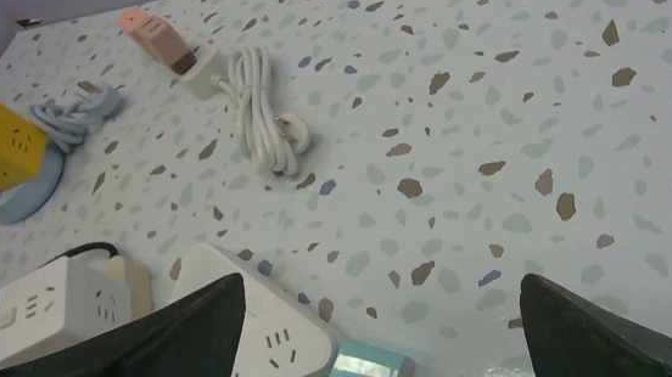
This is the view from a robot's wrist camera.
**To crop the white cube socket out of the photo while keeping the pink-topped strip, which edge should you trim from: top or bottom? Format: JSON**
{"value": "bottom"}

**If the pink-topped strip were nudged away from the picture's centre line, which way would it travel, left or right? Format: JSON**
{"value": "left"}

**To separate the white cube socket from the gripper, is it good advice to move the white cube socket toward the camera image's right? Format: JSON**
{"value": "no"}

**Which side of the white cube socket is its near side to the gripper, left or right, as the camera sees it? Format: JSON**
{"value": "right"}

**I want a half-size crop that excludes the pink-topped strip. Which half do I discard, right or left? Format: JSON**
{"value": "left"}

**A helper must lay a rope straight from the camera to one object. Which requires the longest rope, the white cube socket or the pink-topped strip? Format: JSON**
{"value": "the pink-topped strip"}

